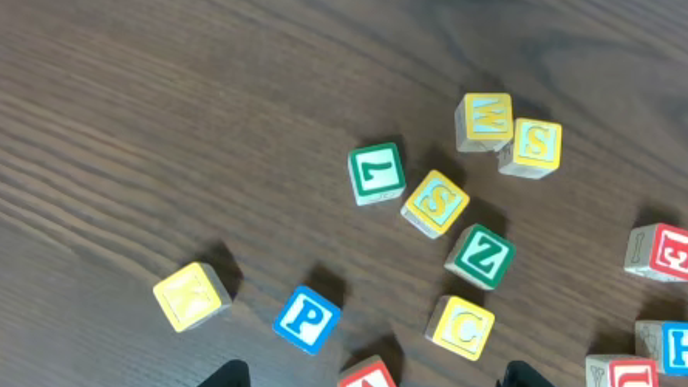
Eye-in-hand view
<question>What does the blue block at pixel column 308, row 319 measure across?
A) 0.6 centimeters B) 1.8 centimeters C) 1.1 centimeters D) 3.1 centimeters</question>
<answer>D)</answer>
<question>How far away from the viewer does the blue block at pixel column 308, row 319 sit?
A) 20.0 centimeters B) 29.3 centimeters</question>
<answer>B)</answer>
